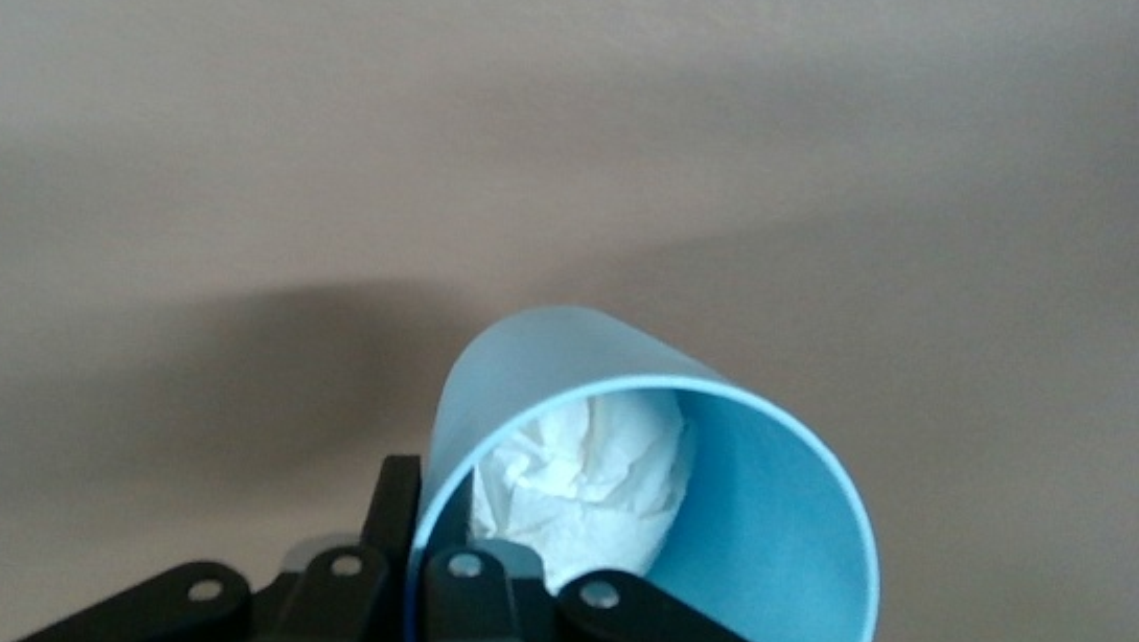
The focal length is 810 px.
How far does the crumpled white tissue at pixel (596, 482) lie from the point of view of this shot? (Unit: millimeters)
178

